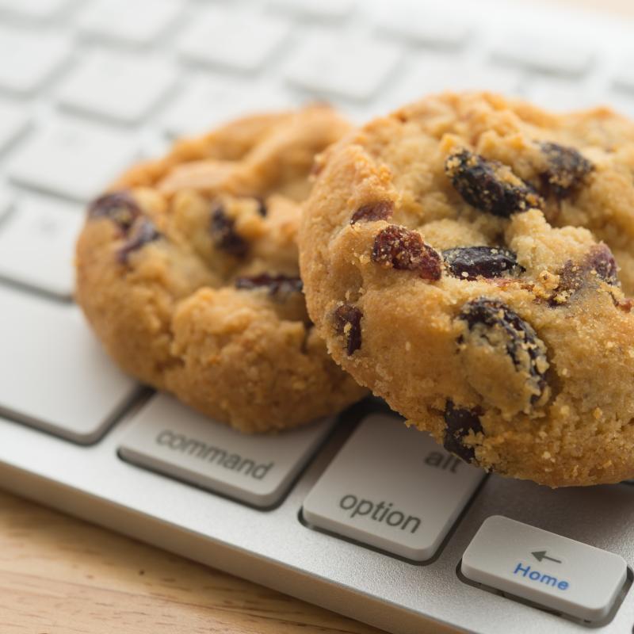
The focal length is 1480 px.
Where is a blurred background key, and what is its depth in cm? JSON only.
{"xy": [72, 159], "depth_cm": 20.7}
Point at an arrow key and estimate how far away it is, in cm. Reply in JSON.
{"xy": [544, 567], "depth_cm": 14.1}
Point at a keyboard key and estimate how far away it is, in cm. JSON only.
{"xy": [219, 452], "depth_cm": 15.7}
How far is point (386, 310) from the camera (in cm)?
14.0
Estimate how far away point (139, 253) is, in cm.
16.4
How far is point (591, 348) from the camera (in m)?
0.140
